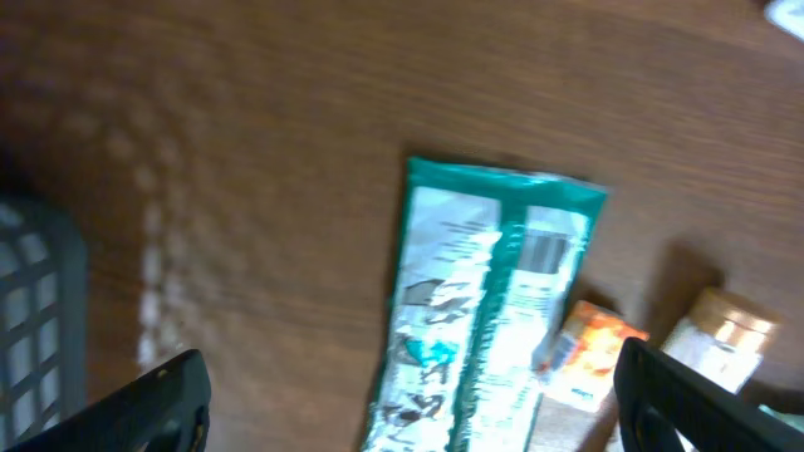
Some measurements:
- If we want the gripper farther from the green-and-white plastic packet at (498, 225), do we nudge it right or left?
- left
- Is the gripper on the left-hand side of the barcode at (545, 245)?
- yes
